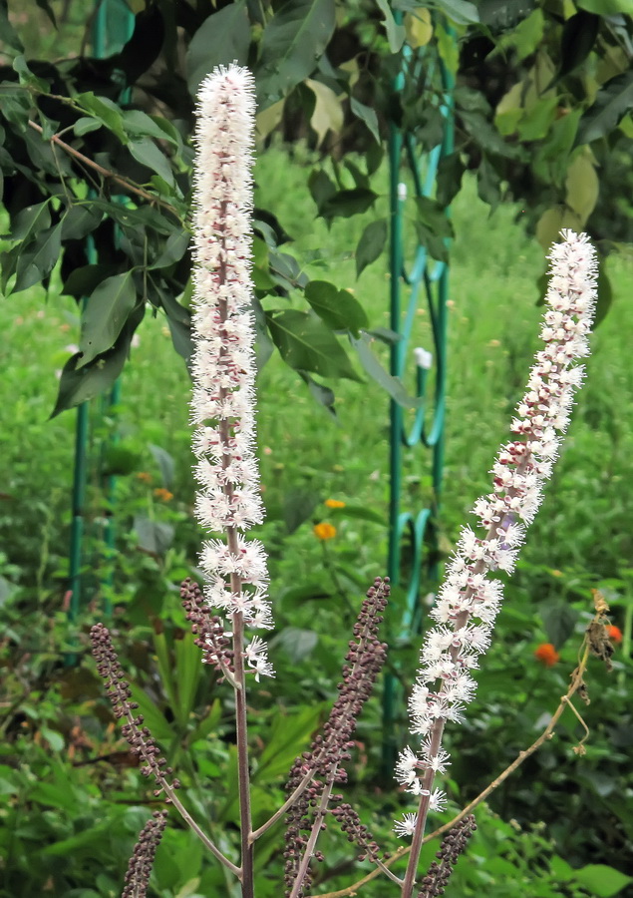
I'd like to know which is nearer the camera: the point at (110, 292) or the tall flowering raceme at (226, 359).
the tall flowering raceme at (226, 359)
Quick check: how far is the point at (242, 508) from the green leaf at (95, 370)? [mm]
262 mm
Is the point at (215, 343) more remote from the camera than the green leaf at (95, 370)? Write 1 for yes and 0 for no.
0
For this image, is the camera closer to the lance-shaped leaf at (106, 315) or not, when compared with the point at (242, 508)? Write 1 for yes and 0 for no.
0
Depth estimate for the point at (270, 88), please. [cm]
119.5 cm
